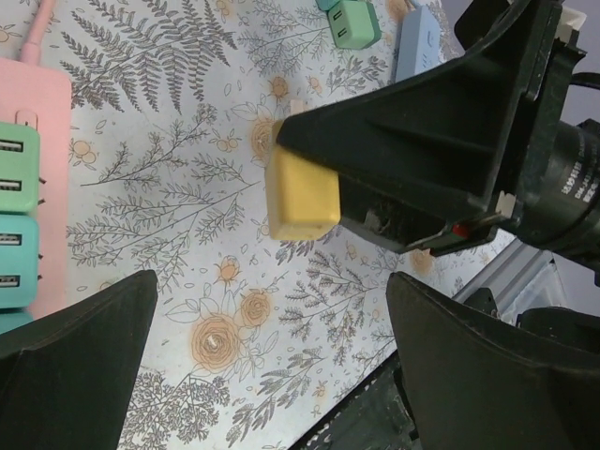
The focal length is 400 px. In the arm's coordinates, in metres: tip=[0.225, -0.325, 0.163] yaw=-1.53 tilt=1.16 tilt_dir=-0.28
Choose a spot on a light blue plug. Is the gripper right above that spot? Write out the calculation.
Light blue plug: at (4, 233)
Spot straight below the gripper: (142, 291)
Gap right in the image ≈ -0.083 m
Gap up in the image ≈ 0.021 m
Image right, in the arm's axes = (cos(yaw), sin(yaw)) = (cos(-1.53), sin(-1.53)) = (0.041, -0.999)
Image up, in the arm's axes = (-sin(yaw), cos(yaw)) = (0.999, 0.041)
Move = gap right × image right + gap up × image up = -0.083 × (0.041, -0.999) + 0.021 × (0.999, 0.041) = (0.018, 0.084) m
New position = tip + move = (0.225, -0.325) + (0.018, 0.084) = (0.243, -0.241) m
Length of the move = √(0.018² + 0.084²) = 0.086 m
Lined up (within 0.02 m)? 0.086 ≥ 0.02, so no
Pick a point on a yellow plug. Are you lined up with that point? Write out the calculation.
Yellow plug: at (302, 187)
Spot straight below the gripper: (142, 291)
Gap right in the image ≈ 0.015 m
Gap up in the image ≈ 0.038 m
Image right, in the arm's axes = (cos(yaw), sin(yaw)) = (cos(-1.53), sin(-1.53)) = (0.041, -0.999)
Image up, in the arm's axes = (-sin(yaw), cos(yaw)) = (0.999, 0.041)
Move = gap right × image right + gap up × image up = 0.015 × (0.041, -0.999) + 0.038 × (0.999, 0.041) = (0.039, -0.013) m
New position = tip + move = (0.225, -0.325) + (0.039, -0.013) = (0.264, -0.338) m
Length of the move = √(0.039² + (-0.013)²) = 0.041 m
Lined up (within 0.02 m)? 0.041 ≥ 0.02, so no
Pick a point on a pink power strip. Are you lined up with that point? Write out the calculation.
Pink power strip: at (26, 91)
Spot straight below the gripper: (142, 291)
Gap right in the image ≈ -0.081 m
Gap up in the image ≈ 0.109 m
Image right, in the arm's axes = (cos(yaw), sin(yaw)) = (cos(-1.53), sin(-1.53)) = (0.041, -0.999)
Image up, in the arm's axes = (-sin(yaw), cos(yaw)) = (0.999, 0.041)
Move = gap right × image right + gap up × image up = -0.081 × (0.041, -0.999) + 0.109 × (0.999, 0.041) = (0.106, 0.085) m
New position = tip + move = (0.225, -0.325) + (0.106, 0.085) = (0.331, -0.240) m
Length of the move = √(0.106² + 0.085²) = 0.136 m
Lined up (within 0.02 m)? 0.136 ≥ 0.02, so no
